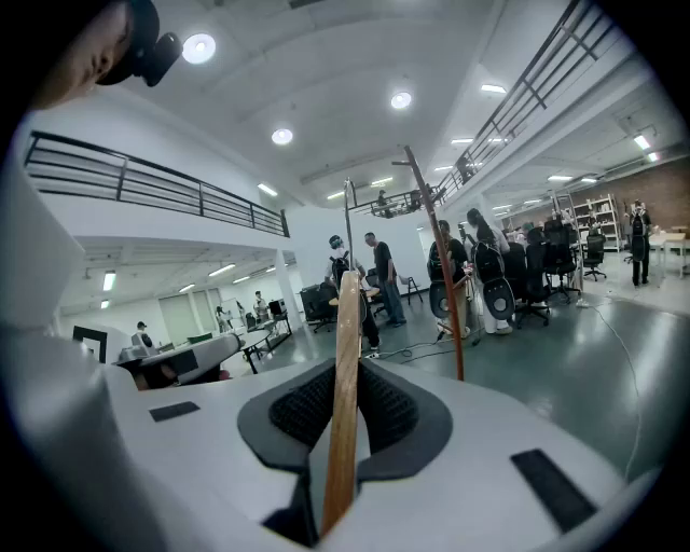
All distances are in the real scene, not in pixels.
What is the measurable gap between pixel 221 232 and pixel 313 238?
274.6 centimetres

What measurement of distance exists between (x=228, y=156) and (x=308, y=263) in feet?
13.252

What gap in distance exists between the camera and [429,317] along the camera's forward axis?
3012 mm

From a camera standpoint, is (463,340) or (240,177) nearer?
(463,340)

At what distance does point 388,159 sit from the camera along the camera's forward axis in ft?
20.709

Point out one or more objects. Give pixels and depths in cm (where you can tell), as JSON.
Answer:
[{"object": "coat stand", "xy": [446, 268], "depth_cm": 64.7}, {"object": "hanger", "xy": [346, 377]}]

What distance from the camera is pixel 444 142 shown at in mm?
5170

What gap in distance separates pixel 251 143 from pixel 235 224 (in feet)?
8.783

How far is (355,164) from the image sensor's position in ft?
20.573

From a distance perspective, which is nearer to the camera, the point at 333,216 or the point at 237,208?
the point at 237,208

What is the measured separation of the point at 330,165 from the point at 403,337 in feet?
22.816

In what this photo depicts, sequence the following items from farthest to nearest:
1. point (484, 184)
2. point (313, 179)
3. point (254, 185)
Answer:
1. point (313, 179)
2. point (254, 185)
3. point (484, 184)

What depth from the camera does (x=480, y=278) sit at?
5.218ft

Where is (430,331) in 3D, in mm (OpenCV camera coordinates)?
(1338, 913, 2439)

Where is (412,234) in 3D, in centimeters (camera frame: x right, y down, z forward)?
(201.9, -133.1, 493.1)

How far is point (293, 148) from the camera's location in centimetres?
455.1

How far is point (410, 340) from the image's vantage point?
2383mm

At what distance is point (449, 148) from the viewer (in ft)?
17.645
